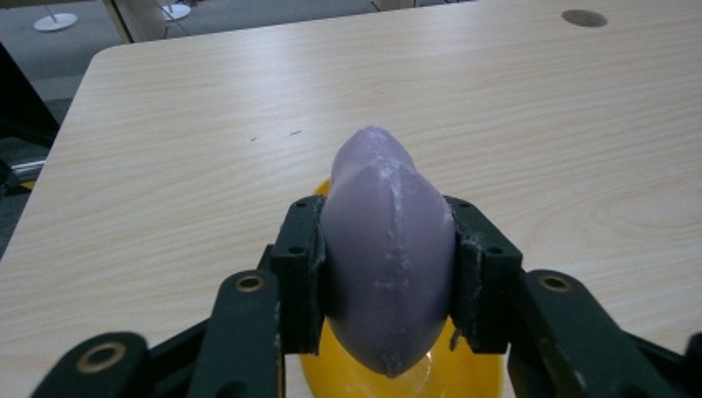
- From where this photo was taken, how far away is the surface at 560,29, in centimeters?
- That's 42.0 centimeters.
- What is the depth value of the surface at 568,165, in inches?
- Its depth is about 10.4 inches.
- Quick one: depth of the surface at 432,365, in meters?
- It's 0.160 meters away.
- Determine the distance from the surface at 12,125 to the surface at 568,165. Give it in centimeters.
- approx 141.3 centimeters
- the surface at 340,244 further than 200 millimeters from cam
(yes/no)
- No.
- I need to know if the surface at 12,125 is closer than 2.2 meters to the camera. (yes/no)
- Yes.
